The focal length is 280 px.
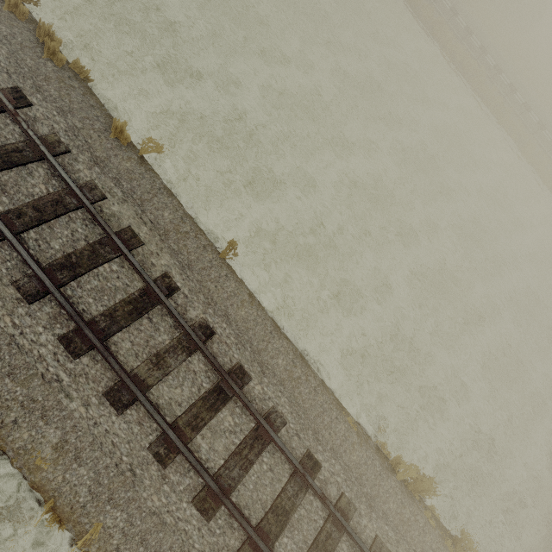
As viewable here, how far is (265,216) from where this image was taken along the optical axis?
10.2 meters

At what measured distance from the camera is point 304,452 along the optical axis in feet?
22.5

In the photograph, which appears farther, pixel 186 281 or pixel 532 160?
pixel 532 160

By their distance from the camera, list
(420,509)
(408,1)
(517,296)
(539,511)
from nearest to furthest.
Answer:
(420,509) → (539,511) → (517,296) → (408,1)

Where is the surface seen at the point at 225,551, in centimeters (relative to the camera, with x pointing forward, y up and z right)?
(558, -557, -102)

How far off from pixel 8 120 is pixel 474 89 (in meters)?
29.4

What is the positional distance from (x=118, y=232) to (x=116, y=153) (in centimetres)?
243

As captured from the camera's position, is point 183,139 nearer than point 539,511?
Yes

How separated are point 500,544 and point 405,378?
6.28m

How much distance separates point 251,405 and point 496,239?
1792 centimetres

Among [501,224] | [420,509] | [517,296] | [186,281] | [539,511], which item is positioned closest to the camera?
[186,281]

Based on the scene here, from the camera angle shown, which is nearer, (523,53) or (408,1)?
(408,1)

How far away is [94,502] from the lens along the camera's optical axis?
511 cm

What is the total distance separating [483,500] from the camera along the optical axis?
9.97 m

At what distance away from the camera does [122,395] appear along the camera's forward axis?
5.59m

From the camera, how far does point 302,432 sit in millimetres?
6984

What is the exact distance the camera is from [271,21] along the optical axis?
1410 centimetres

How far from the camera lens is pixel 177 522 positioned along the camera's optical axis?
17.9ft

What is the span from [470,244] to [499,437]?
30.7ft

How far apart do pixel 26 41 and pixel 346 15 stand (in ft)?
60.1

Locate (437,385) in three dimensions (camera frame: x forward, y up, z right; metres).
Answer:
(10.95, -4.36, 6.42)

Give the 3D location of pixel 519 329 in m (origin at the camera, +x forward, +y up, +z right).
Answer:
(14.45, -2.78, 12.76)

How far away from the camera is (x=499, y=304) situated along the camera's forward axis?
47.4 ft
